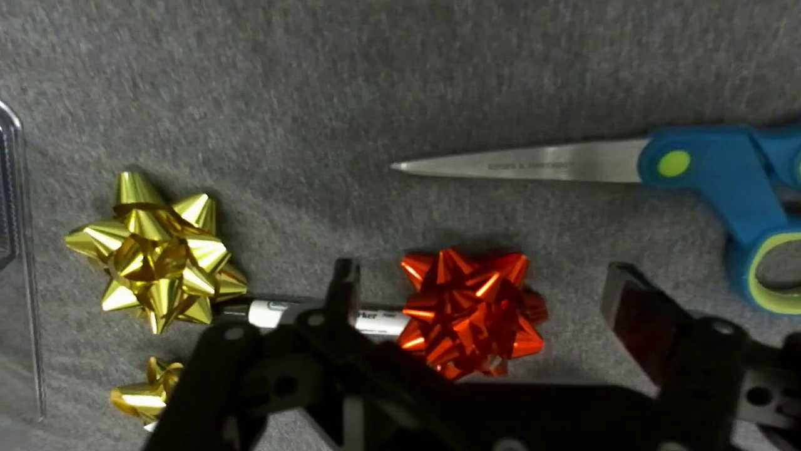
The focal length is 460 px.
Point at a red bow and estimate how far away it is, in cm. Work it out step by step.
Pixel: (472, 313)
Edges: (470, 374), (475, 257)
Size in pixels = √((475 − 470)² + (374 − 257)²) = 117 px
Physical size ≈ 4.9 cm
Depth = focal length × physical size ÷ size in pixels = 460 × 4.9 ÷ 117 = 19.3 cm
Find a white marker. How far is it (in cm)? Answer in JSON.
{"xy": [382, 322], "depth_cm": 21.5}
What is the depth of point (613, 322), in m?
0.155
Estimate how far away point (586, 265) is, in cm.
19.1
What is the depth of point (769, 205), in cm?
15.7
